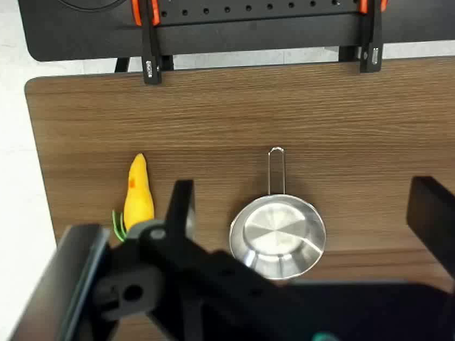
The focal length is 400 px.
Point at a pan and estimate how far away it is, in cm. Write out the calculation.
Pixel: (277, 236)
Edges: (252, 201), (326, 239)
Size in the image = sqrt((326 - 252)**2 + (239 - 201)**2) = 83 px
Physical size ~ 12.0 cm
Depth = focal length * physical size / size in the image = 400 * 12.0 / 83 = 57.8 cm
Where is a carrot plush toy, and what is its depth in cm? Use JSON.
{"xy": [139, 192], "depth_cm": 52.9}
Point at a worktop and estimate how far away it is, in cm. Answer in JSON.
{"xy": [268, 104], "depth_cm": 52.2}
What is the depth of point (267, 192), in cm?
56.9
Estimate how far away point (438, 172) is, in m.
0.556
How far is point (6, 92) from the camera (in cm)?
123.1
